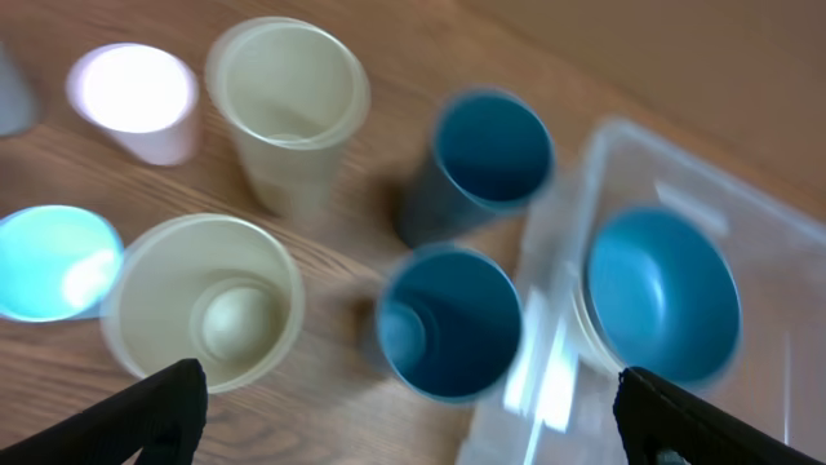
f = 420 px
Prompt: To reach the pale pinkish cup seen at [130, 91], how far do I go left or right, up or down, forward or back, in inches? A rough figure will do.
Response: 9 to the left, 1 up, 11 forward

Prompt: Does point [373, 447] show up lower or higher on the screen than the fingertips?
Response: lower

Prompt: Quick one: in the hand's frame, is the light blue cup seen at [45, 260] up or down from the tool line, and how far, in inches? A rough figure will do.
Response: 3 down

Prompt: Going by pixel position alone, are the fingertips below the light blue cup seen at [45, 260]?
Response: yes

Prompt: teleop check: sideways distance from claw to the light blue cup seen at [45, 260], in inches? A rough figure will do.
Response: 11 to the left

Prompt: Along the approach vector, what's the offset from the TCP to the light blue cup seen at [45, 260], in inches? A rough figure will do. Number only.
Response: 8

